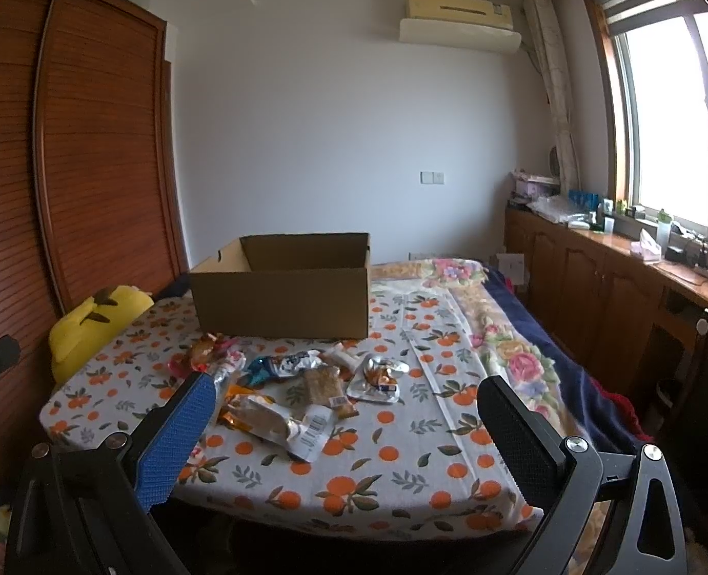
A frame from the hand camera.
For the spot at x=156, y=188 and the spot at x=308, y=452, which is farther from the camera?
the spot at x=156, y=188

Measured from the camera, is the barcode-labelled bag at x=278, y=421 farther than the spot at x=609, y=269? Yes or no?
no

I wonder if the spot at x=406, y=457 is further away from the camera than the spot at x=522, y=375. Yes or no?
no

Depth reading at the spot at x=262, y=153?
2047 millimeters

